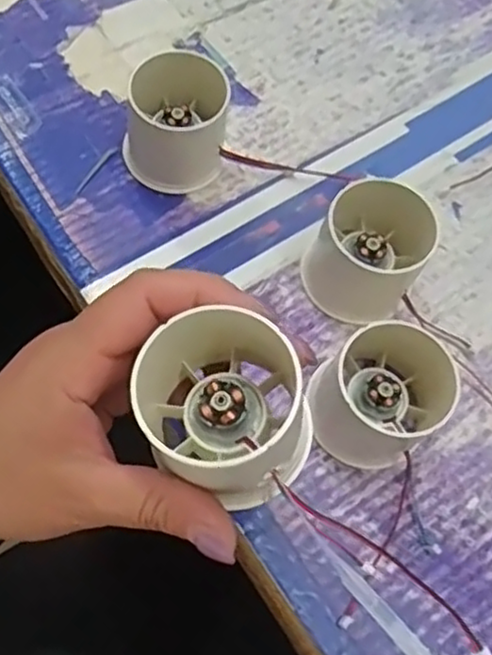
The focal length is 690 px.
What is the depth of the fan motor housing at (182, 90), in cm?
36.2
